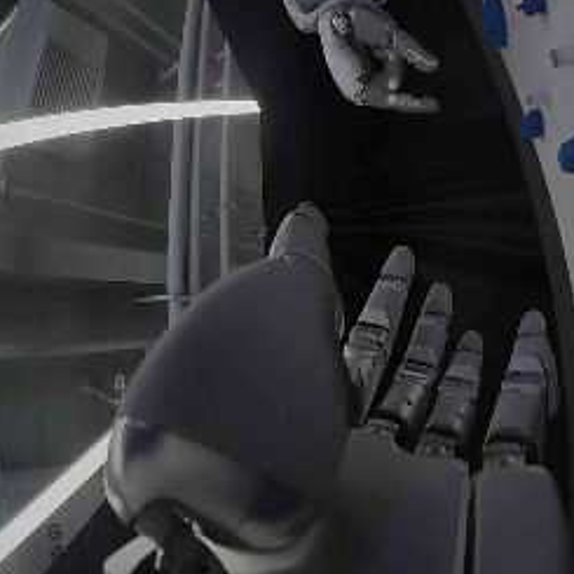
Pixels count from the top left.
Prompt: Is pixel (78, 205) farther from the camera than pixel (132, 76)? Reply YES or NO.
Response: NO.

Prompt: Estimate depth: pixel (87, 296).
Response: 2.23 m.

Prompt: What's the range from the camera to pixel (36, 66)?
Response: The camera is 1.72 m from pixel (36, 66).

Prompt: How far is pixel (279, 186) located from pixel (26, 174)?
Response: Looks like 1.85 m.

